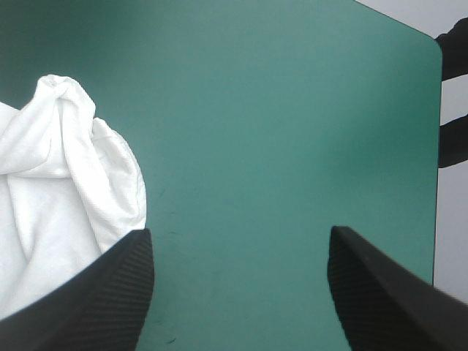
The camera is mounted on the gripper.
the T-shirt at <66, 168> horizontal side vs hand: Left
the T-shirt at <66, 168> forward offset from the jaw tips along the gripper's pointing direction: 0.238 m
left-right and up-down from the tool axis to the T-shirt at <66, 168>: 0.171 m to the left, then 0.067 m down
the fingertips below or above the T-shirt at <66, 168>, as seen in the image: Below
